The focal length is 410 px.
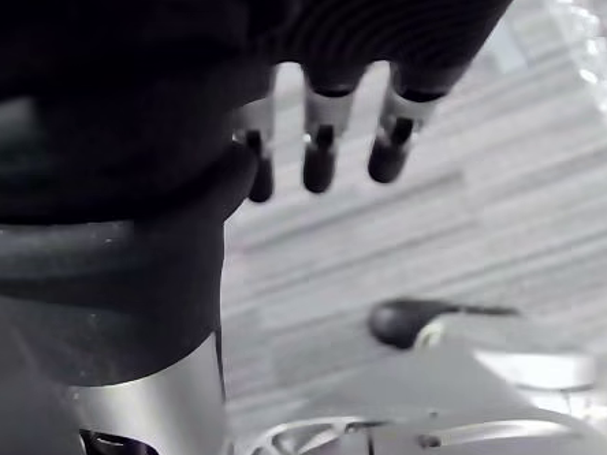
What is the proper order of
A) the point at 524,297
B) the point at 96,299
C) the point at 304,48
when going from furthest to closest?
the point at 524,297, the point at 304,48, the point at 96,299

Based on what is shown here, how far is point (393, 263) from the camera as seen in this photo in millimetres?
613

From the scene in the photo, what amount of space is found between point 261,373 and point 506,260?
15.47 inches

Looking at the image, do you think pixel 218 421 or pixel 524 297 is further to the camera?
pixel 524 297

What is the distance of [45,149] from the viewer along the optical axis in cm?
4.7

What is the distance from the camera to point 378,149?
16.0 centimetres

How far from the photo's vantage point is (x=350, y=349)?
60.0 centimetres

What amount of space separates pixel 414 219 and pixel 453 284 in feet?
0.361

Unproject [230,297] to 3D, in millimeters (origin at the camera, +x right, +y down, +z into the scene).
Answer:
(-116, 111, 649)

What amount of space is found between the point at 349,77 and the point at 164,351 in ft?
0.239

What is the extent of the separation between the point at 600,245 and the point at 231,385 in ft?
1.846

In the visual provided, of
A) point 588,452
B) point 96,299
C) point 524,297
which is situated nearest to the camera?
point 96,299

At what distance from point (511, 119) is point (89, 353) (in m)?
0.678

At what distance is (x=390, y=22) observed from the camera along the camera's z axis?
78 mm

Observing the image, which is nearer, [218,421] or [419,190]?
[218,421]

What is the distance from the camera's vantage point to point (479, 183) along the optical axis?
2.011 ft

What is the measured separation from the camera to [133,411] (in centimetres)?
7.5

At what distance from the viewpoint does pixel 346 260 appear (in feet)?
2.055

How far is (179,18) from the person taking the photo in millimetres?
46

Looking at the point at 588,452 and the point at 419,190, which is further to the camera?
the point at 419,190

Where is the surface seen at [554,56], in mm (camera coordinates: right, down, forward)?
(372, -253, 626)

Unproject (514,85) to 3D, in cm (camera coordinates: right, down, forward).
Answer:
(31.6, -21.3, 63.0)

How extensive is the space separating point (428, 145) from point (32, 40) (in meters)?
0.644
